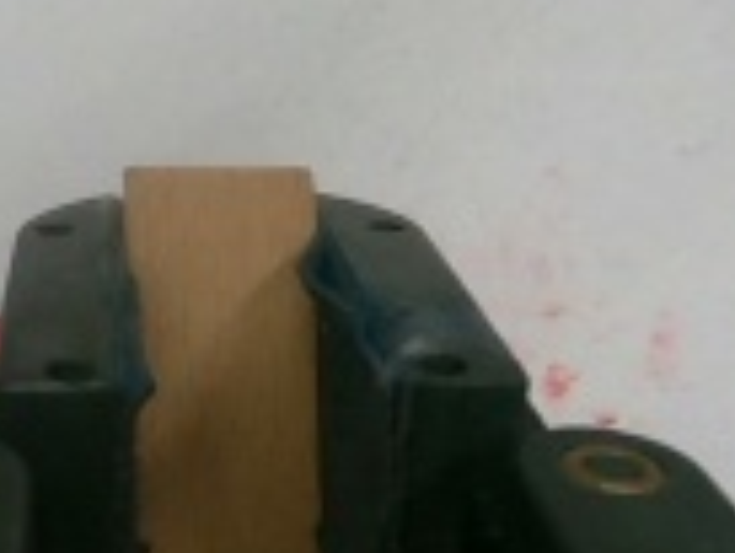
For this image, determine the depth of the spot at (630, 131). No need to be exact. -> Approximately 21 cm
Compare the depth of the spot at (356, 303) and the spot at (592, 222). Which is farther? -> The spot at (592, 222)
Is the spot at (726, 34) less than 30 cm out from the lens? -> Yep
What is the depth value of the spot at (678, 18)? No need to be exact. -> Approximately 21 cm
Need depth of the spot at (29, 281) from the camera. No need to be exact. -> Approximately 9 cm
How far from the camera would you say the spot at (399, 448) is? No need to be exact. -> Approximately 8 cm
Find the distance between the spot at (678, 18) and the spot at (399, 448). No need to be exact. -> Approximately 15 cm
